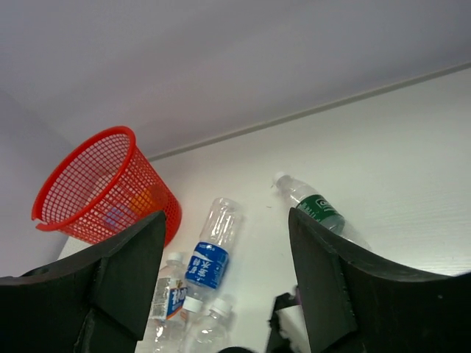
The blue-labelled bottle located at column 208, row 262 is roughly 0.06 m across.
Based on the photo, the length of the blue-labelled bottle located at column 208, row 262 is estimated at 0.21 m.
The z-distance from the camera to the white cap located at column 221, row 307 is 0.45 m.
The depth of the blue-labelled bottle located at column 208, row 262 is 0.50 m.
